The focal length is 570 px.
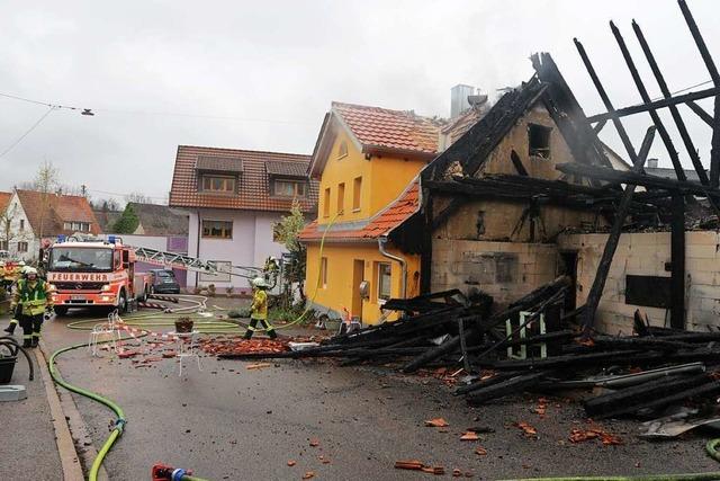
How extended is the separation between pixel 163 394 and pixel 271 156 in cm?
3239

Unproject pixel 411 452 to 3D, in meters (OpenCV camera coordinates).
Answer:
(0.55, 2.27, 6.14)

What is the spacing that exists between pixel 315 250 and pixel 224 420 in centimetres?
1407

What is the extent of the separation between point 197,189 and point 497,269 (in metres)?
24.5

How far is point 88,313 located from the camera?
20.9m

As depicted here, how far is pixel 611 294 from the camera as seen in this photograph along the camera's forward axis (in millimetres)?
13703

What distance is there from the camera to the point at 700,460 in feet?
19.0

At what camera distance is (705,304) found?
37.0ft

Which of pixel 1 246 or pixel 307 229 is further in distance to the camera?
pixel 1 246

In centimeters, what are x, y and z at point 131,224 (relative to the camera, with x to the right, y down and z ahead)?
(-2623, -180, 6550)

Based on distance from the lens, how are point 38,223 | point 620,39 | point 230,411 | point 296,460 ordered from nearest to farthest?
1. point 296,460
2. point 230,411
3. point 620,39
4. point 38,223

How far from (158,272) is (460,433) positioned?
1164 inches

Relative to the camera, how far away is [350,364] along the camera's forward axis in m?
11.2

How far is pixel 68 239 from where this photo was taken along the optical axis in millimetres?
20406

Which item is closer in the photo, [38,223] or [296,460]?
[296,460]

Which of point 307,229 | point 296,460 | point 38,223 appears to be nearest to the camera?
point 296,460

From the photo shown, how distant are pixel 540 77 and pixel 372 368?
367 inches

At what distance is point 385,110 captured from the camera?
61.6 feet

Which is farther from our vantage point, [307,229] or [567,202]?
[307,229]

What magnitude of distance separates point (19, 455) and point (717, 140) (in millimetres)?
12664

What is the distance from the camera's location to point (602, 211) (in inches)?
630

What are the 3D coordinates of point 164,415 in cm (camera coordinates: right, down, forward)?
(-257, 229, 752)

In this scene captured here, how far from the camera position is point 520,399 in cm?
850
